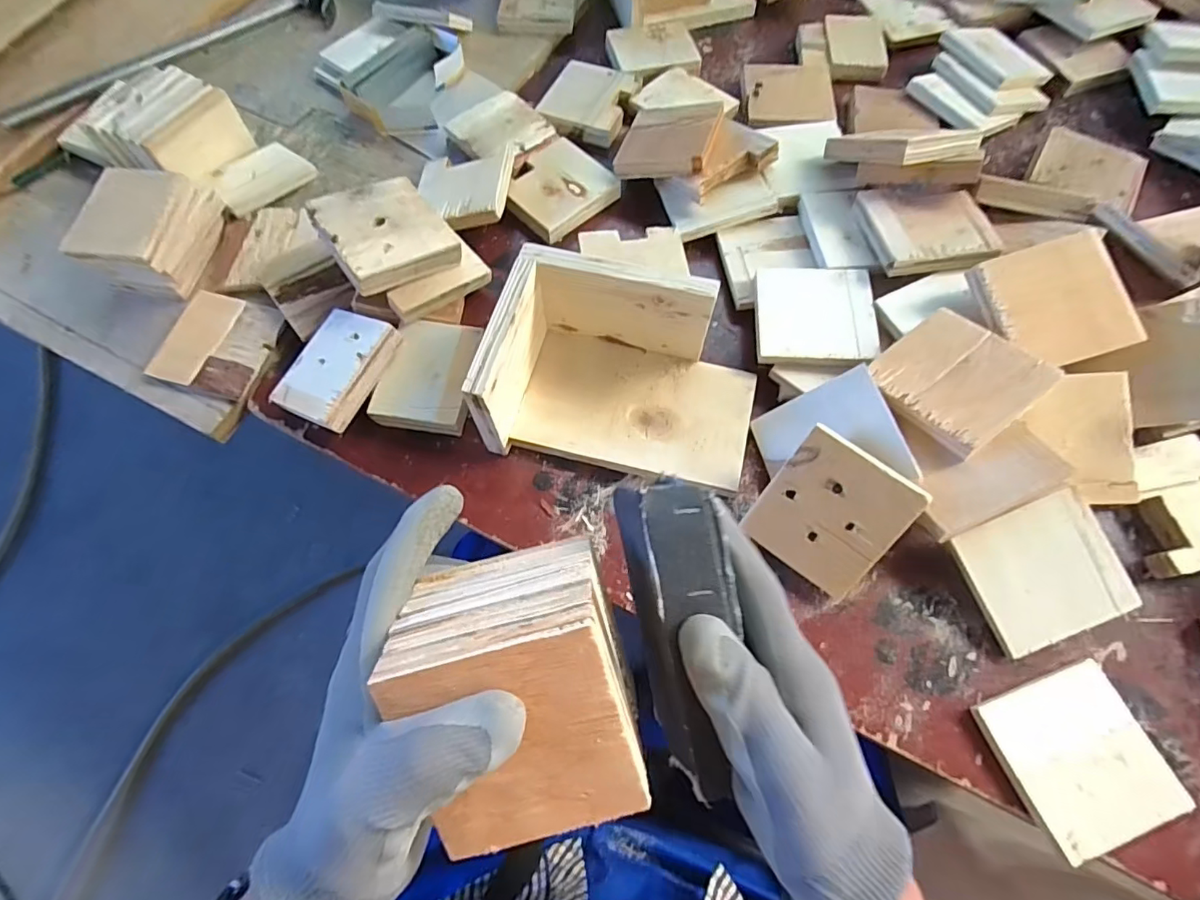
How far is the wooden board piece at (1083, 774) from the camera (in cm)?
33.3
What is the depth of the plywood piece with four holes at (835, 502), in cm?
35.8
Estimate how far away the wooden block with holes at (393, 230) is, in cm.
43.4
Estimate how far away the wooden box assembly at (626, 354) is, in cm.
38.5
